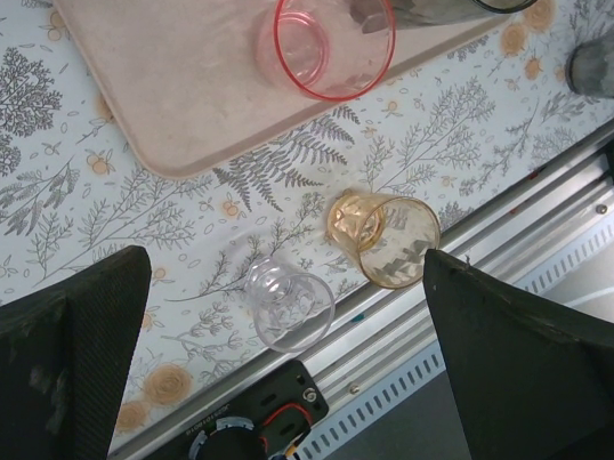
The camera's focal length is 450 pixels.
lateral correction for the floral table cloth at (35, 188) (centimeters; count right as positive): -18.4
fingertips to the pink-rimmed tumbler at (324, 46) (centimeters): 26.6
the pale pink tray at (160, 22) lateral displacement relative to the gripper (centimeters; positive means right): -9.4
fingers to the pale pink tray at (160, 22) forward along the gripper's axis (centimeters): 23.2
